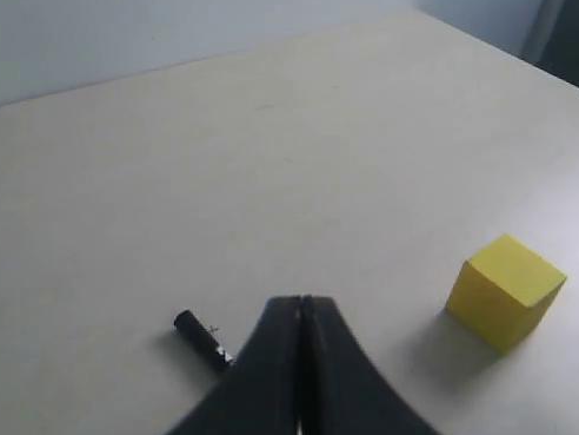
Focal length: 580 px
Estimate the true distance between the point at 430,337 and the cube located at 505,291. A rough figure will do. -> Around 7 cm.
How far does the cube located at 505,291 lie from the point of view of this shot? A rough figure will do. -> Around 45 cm.
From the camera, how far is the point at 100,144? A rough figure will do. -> Around 62 cm.
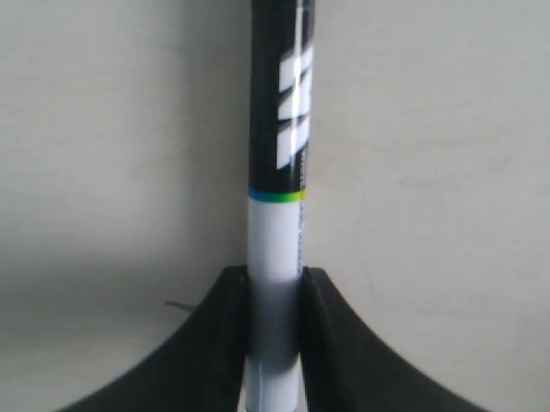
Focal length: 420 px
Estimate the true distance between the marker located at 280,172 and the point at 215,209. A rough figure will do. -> Around 4 cm.
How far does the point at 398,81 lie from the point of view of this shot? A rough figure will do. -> Around 12 cm.
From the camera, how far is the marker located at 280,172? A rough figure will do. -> Around 10 cm.
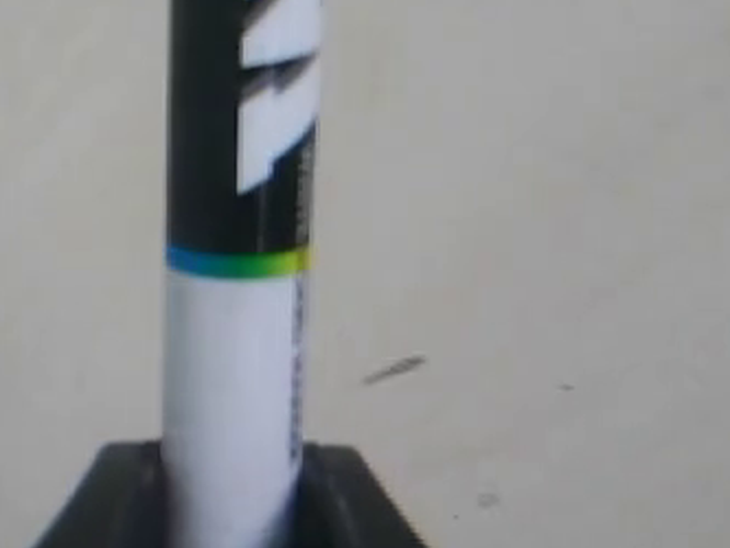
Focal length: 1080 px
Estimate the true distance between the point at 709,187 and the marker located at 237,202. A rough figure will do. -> Around 13 cm.
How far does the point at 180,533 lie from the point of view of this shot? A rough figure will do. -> Around 11 cm.
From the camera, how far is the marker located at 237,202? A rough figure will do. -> Around 10 cm.
